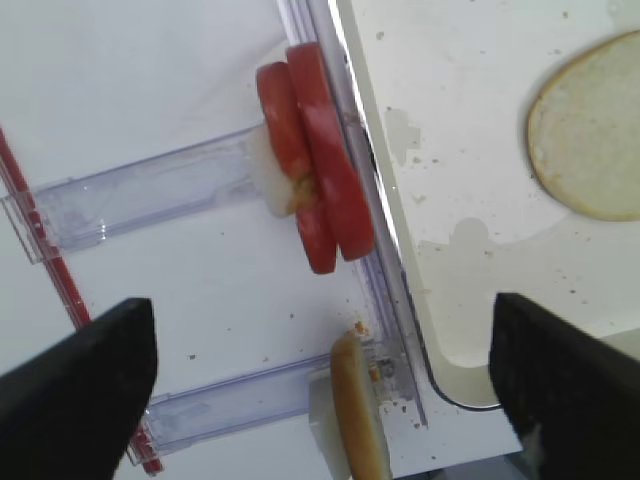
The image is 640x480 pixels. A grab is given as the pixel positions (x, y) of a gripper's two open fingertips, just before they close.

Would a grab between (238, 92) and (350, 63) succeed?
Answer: Yes

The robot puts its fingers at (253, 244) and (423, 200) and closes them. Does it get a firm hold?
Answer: Yes

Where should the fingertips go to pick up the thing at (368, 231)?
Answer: [[200, 122], [411, 141]]

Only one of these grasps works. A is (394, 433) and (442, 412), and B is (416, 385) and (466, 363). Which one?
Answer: B

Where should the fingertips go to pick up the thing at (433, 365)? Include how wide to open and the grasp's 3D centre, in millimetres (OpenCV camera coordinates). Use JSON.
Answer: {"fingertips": [[398, 349], [445, 330]], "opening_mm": 29, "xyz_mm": [57, 70, 279]}

